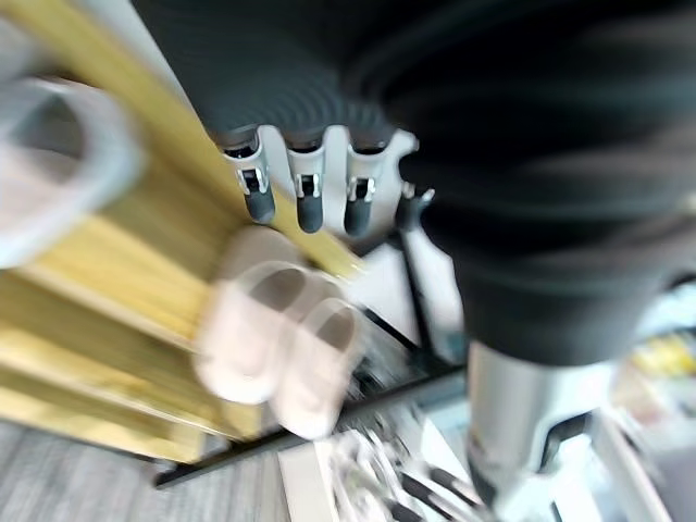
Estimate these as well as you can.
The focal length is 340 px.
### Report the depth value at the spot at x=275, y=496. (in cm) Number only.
77.7

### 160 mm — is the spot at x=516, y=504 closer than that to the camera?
no

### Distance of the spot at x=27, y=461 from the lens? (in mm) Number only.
511

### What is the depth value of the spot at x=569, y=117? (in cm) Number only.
7.1

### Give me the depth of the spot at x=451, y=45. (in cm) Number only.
6.3

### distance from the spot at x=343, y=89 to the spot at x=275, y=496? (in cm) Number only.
89.2

